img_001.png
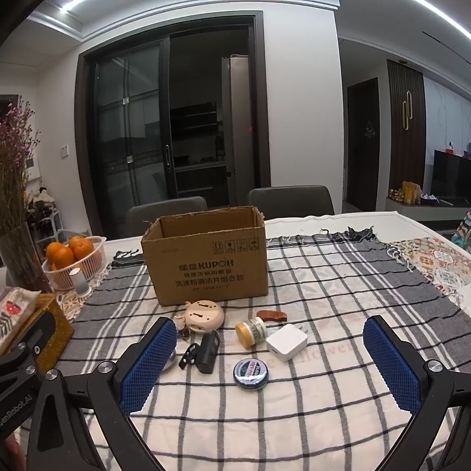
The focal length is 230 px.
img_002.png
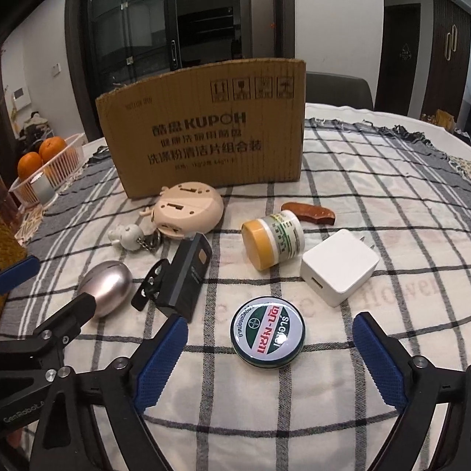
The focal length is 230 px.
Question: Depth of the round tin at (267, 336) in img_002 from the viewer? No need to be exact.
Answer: The round tin at (267, 336) in img_002 sits about 135mm away.

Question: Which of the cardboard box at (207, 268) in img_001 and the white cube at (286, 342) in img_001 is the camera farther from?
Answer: The cardboard box is the farther one.

